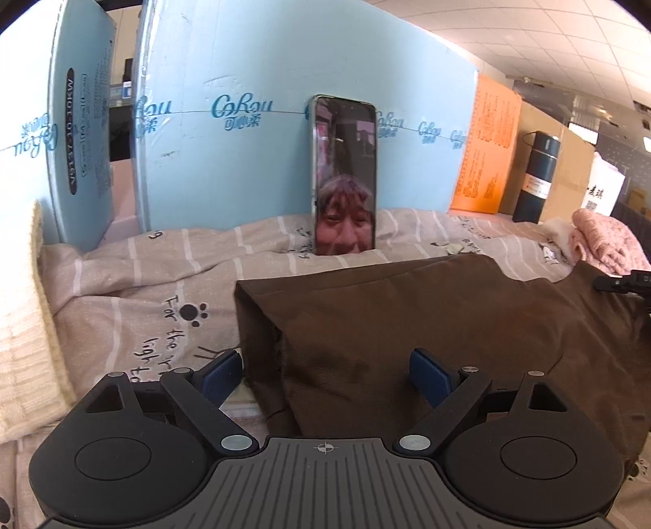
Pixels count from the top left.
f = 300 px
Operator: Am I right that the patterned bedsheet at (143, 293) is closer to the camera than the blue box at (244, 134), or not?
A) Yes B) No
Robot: A
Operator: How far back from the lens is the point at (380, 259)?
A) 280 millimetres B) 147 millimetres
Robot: A
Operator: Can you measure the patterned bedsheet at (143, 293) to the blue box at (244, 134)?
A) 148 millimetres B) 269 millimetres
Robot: A
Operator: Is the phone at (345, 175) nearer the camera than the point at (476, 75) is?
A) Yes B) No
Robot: A
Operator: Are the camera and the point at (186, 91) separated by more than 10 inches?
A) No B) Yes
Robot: A
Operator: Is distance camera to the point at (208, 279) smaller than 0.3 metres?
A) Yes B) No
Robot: A
